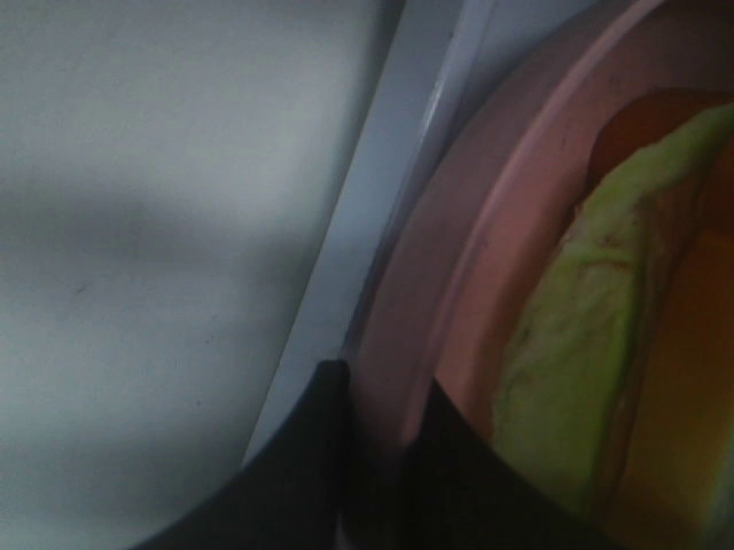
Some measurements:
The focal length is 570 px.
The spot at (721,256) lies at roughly 11 centimetres from the camera.
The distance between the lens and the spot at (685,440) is 12 centimetres.
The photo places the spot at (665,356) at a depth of 12 centimetres.
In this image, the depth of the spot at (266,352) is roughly 19 centimetres.
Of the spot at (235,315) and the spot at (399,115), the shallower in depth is the spot at (399,115).
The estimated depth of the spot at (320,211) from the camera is 18 centimetres.
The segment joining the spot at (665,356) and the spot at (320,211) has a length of 10 centimetres.
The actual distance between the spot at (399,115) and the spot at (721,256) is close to 8 centimetres.
